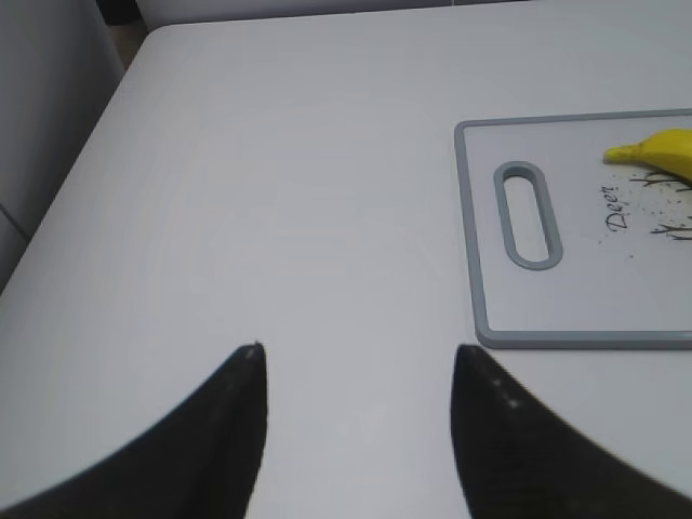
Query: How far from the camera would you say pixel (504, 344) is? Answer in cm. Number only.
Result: 35.5
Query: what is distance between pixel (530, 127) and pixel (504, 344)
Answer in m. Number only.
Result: 0.226
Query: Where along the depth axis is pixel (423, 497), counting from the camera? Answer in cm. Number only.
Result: 30.4
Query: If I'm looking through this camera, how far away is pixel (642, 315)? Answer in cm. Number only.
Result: 35.6
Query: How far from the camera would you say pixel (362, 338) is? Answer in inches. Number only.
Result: 14.6
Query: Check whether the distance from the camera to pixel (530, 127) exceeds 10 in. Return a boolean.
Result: True
